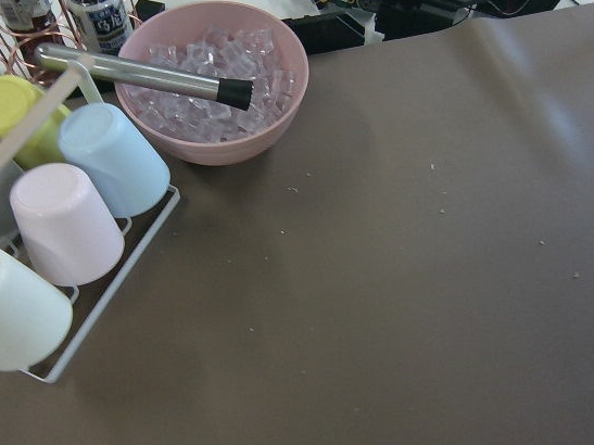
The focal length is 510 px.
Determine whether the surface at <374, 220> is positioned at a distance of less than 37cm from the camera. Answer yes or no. no
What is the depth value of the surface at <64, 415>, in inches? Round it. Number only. 18
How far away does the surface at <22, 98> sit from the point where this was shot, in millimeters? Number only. 408
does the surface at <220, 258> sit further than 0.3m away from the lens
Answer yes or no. yes
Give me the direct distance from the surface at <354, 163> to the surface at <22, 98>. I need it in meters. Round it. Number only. 0.34
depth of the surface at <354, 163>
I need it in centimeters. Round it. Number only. 58
